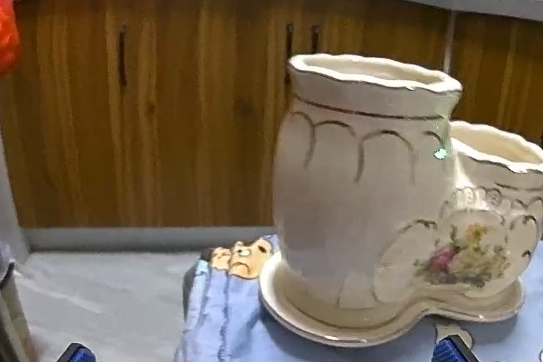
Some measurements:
> the cream ceramic two-pot utensil holder at (365, 164) how wide
a: 4.0 cm
b: 8.4 cm
b
> what depth is the cream ceramic two-pot utensil holder at (365, 164) at
a: 17.0 cm
b: 31.0 cm
a
